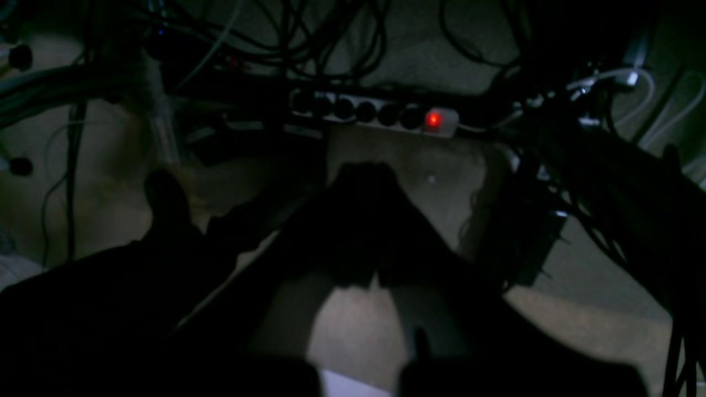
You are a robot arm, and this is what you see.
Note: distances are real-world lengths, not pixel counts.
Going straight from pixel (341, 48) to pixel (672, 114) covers twenty-three centimetres.
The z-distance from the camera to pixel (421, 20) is twenty centimetres.
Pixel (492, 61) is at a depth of twenty centimetres.
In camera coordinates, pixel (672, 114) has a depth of nineteen centimetres.
